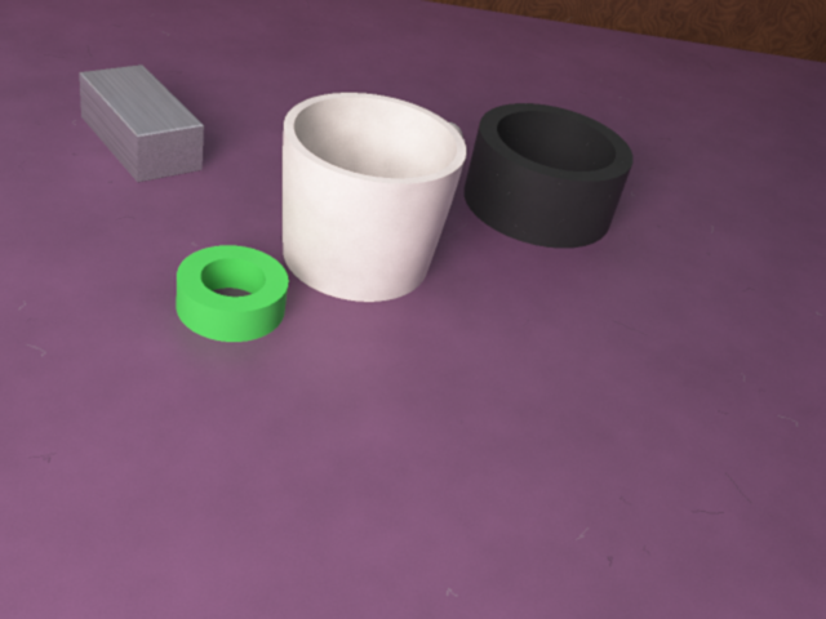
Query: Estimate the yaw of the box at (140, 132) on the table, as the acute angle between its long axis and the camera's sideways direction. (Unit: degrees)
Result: 53°
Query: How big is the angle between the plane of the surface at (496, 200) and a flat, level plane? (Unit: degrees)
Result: 90°
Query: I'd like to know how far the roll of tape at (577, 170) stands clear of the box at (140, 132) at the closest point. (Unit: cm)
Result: 16.6 cm
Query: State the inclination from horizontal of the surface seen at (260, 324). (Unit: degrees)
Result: 90°
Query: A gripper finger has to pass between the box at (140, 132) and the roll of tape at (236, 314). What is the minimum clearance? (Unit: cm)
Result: 9.8 cm
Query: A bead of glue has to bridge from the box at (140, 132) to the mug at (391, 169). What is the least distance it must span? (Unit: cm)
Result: 7.5 cm
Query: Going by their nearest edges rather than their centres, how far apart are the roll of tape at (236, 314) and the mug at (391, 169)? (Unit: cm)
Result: 1.6 cm
